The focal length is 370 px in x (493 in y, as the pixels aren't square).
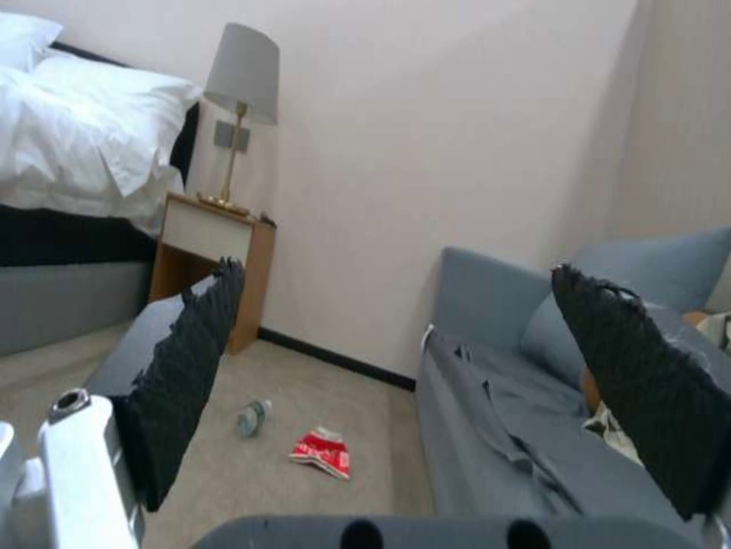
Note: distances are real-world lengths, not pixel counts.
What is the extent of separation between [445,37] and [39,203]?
1.71m

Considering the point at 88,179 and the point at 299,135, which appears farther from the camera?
the point at 299,135

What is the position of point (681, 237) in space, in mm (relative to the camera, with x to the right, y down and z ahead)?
(936, -84, 1096)

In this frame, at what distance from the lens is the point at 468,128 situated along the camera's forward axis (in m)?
1.86

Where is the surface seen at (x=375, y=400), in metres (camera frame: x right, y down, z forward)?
(0.043, 0.414, 1.637)

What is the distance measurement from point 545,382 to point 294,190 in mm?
1344

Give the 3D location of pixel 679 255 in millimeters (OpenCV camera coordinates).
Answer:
(904, -42, 1064)

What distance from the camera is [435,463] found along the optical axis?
101.4 centimetres

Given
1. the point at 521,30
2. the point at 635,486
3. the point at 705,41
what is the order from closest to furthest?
the point at 635,486 < the point at 705,41 < the point at 521,30

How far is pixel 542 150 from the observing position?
1.84m

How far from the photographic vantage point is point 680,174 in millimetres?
1435

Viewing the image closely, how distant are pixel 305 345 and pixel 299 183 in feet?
2.04

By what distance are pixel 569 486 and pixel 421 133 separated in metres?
1.57

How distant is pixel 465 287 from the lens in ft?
5.70

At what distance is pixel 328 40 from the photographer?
1.87 meters

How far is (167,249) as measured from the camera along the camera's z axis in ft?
5.36

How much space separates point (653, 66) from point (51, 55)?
2.86 metres

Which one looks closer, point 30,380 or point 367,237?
point 30,380

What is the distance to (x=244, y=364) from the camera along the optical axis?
1.53m

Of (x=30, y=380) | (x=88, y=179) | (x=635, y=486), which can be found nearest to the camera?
(x=635, y=486)

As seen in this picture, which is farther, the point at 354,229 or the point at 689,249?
the point at 354,229

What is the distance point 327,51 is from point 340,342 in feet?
3.64

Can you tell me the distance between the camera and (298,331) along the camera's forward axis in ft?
6.24
